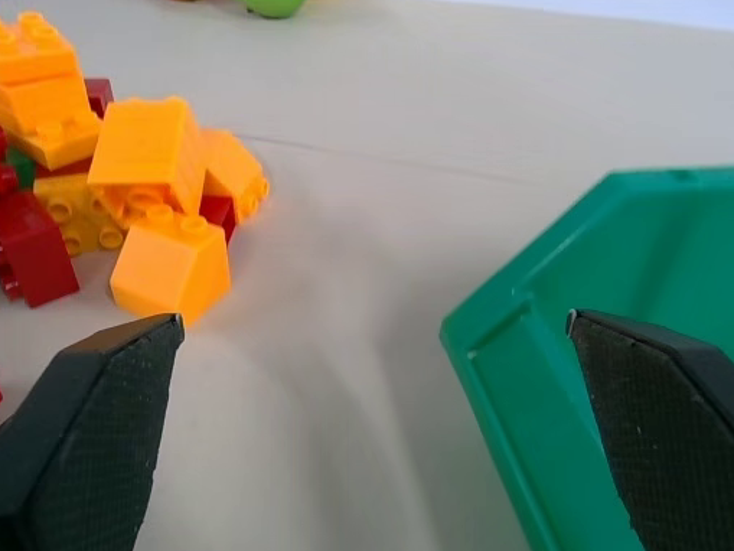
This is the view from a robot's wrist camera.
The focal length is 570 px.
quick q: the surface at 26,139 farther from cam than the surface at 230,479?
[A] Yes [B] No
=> A
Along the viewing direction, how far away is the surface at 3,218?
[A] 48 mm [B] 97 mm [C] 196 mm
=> C
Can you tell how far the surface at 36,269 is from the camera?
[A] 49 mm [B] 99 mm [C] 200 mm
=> C
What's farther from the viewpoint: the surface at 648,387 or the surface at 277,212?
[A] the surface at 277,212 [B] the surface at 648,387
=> A
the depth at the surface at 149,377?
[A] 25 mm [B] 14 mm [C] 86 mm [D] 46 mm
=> C
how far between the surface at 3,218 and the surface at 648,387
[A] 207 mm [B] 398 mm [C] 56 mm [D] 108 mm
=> A
